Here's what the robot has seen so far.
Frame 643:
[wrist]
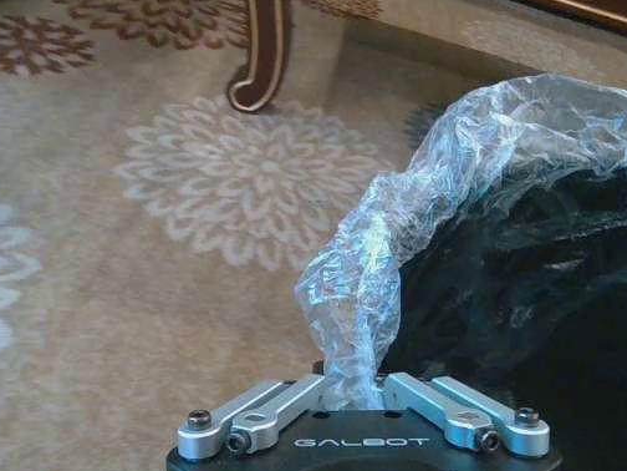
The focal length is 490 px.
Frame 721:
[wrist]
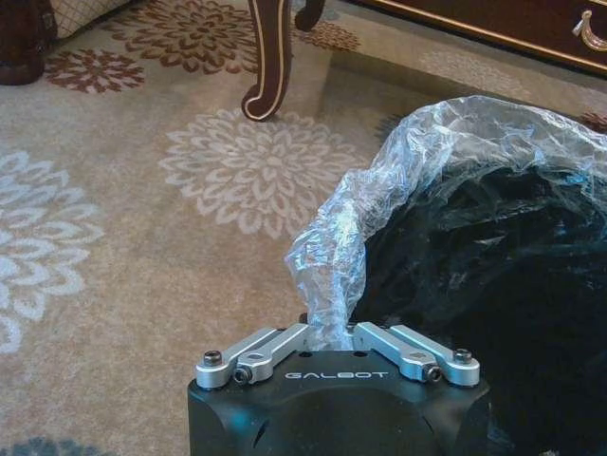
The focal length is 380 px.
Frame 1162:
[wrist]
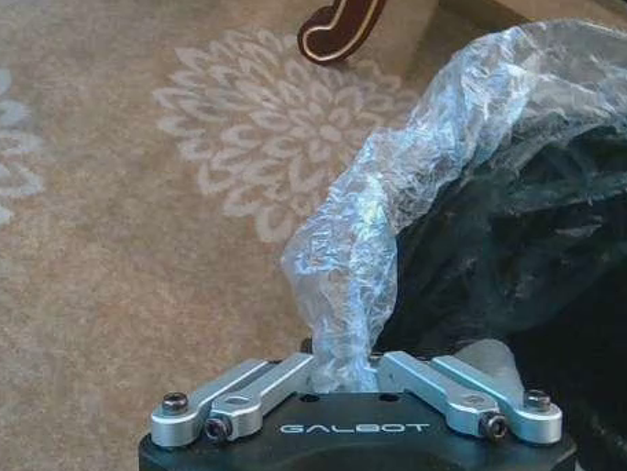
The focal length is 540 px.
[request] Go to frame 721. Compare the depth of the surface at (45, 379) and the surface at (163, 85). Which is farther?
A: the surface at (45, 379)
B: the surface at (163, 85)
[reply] B
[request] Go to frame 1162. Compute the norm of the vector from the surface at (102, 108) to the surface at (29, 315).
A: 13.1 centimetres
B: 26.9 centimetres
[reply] B
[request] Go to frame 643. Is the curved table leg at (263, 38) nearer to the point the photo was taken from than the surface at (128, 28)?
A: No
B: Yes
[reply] B
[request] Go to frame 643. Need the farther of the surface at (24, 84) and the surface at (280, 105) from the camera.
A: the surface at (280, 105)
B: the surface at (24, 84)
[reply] A
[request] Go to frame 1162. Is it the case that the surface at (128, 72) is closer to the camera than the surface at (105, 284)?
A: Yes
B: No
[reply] B
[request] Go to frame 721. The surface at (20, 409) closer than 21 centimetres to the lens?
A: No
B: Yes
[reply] A
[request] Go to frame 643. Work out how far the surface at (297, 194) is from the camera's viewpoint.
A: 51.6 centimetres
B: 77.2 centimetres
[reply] B
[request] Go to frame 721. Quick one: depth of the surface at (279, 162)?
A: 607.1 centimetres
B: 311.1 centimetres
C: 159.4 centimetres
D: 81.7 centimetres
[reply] D
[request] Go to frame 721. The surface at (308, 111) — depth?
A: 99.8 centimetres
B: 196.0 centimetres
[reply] A
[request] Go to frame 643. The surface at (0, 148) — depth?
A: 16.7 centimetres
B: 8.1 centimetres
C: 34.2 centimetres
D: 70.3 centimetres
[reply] D
